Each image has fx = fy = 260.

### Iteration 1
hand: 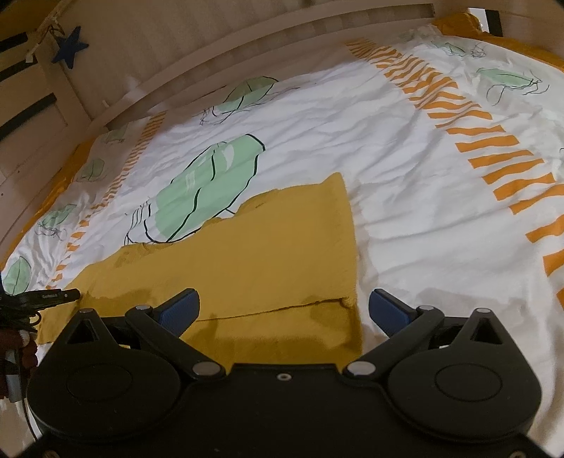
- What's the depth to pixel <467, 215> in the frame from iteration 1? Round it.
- ~0.17 metres

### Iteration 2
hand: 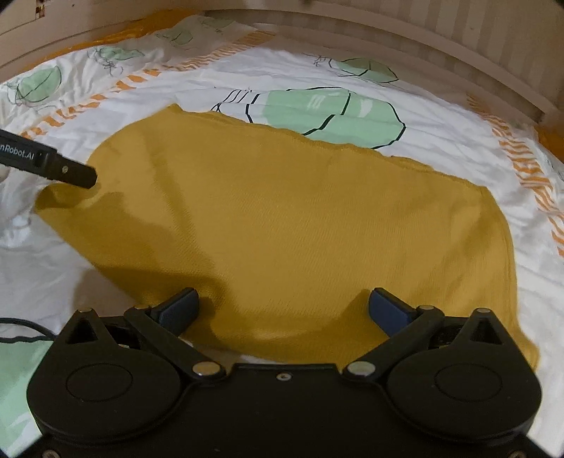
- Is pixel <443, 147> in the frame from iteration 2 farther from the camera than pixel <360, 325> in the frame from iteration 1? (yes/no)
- yes
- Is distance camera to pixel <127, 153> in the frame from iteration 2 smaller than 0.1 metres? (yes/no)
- no
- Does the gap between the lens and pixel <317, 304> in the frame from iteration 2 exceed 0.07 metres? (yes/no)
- yes
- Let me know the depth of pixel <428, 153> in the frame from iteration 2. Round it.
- ~0.28 metres
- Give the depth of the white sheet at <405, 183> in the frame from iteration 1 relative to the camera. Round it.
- ~0.22 metres
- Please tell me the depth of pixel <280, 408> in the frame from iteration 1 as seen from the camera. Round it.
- ~0.05 metres
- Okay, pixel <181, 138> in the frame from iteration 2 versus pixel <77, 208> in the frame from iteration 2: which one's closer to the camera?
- pixel <77, 208> in the frame from iteration 2
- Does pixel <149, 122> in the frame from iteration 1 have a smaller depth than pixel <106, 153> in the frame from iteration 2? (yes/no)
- no
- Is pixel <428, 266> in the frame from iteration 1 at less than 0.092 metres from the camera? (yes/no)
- no
